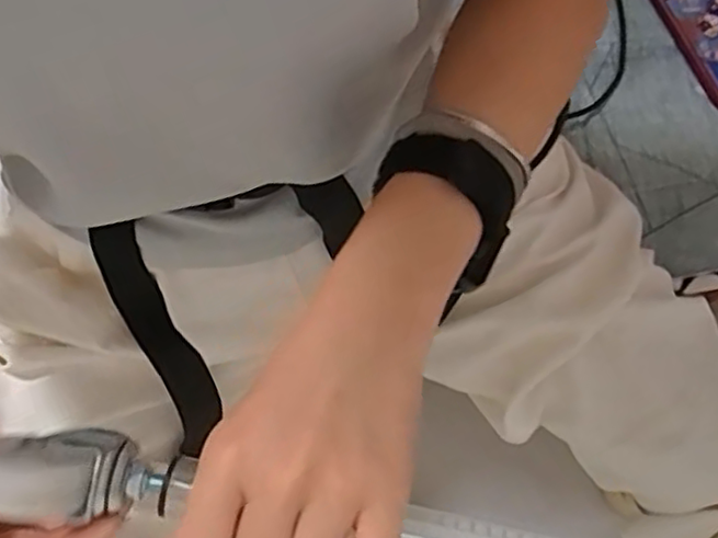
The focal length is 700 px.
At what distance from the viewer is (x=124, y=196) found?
0.33 meters

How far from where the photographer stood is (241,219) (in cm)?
40.9

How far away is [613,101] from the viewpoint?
60.7 centimetres

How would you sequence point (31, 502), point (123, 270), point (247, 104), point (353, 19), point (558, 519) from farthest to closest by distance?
1. point (558, 519)
2. point (123, 270)
3. point (247, 104)
4. point (353, 19)
5. point (31, 502)

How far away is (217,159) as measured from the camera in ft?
1.09

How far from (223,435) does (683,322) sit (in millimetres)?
396

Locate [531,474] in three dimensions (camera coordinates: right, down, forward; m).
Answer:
(0.248, 0.297, 0.992)

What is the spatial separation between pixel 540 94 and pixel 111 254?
0.27 meters

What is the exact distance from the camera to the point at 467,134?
0.29 meters

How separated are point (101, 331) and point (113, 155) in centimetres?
20.7

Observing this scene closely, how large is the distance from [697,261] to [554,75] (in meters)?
0.34

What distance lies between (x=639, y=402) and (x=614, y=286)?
0.08m

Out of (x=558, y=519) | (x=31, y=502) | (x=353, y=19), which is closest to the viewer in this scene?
(x=31, y=502)

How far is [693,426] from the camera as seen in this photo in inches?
19.06

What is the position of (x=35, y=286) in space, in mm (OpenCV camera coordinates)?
(-219, 12, 485)

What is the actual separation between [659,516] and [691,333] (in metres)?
0.29

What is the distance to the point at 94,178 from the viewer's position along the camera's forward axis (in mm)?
312

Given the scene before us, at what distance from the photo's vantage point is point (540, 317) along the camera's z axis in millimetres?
480

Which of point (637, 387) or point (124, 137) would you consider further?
point (637, 387)

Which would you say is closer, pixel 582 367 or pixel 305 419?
pixel 305 419

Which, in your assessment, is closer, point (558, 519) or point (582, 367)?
point (582, 367)

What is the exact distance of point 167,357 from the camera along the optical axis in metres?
0.48

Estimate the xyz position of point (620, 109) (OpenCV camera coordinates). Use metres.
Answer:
(0.225, -0.137, 0.602)
